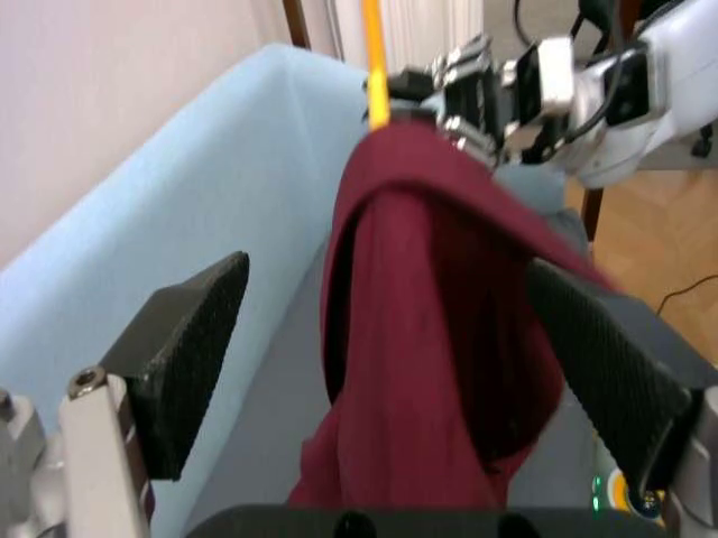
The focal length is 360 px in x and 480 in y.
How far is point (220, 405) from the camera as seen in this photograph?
0.682 m

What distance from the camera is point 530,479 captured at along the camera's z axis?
506 mm

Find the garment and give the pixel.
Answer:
(439, 370)

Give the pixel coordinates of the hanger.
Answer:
(376, 67)

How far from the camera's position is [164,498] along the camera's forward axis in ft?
1.914
